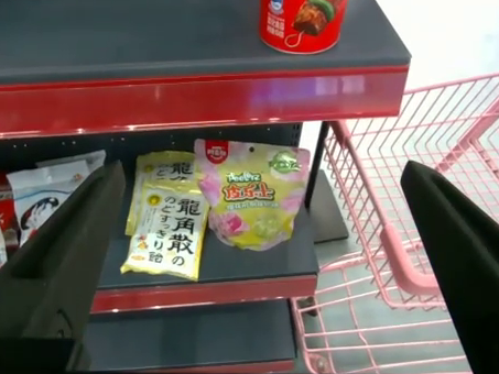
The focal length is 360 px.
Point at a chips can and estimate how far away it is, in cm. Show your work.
Position in the image: (302, 11)
Opposite edges: (260, 20), (342, 20)
Size in pixels = 342 - 260 = 82 px
Physical size ≈ 6.0 cm
Depth = focal length * physical size / size in pixels = 360 * 6.0 / 82 = 26.3 cm
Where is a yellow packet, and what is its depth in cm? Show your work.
Position in the image: (170, 229)
Opposite edges: (135, 225), (203, 235)
Size in pixels = sqrt((203 - 135)^2 + (235 - 225)^2) = 69 px
Physical size ≈ 12.1 cm
Depth = focal length * physical size / size in pixels = 360 * 12.1 / 69 = 63.1 cm
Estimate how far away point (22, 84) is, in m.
0.267
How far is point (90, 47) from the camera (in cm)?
28.7
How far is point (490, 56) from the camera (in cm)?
194.9
